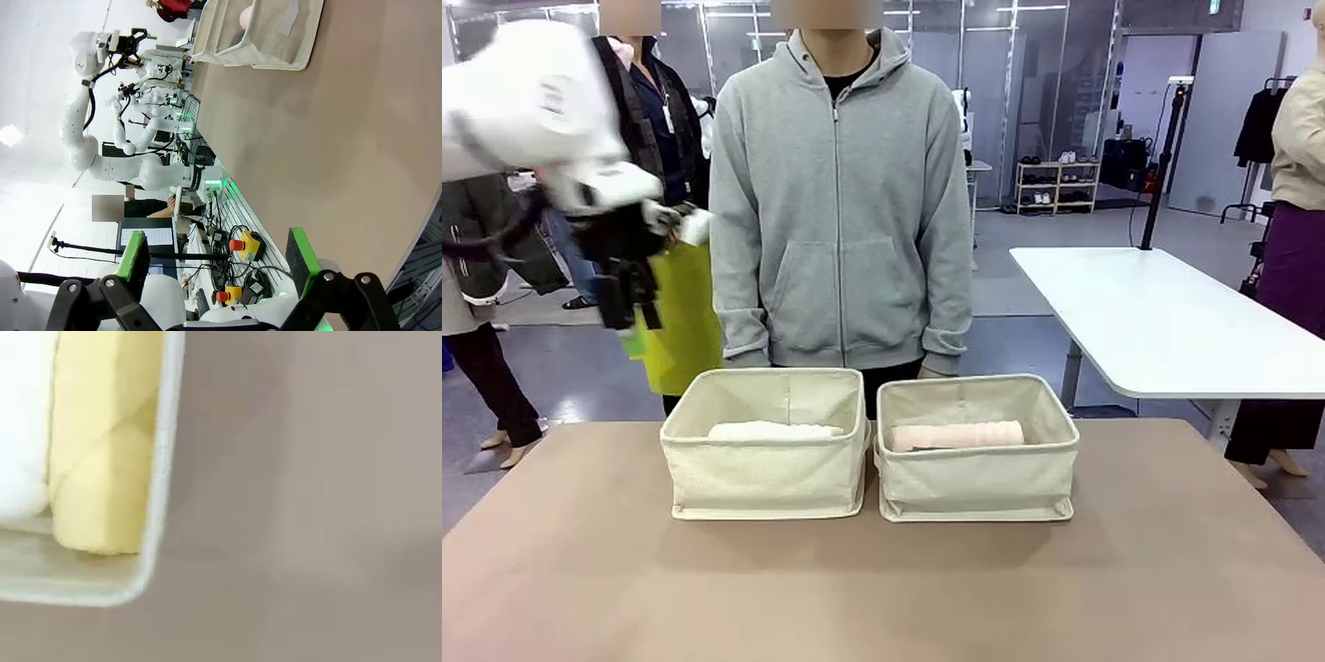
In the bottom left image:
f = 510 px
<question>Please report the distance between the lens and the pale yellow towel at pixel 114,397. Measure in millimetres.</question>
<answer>330 mm</answer>
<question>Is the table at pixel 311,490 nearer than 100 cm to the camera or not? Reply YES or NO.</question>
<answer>YES</answer>
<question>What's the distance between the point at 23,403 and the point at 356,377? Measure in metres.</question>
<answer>0.272 m</answer>
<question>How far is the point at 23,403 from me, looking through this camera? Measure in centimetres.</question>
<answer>32.9 cm</answer>
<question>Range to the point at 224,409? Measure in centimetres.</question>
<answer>41.7 cm</answer>
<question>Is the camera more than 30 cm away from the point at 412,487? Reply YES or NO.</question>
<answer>YES</answer>
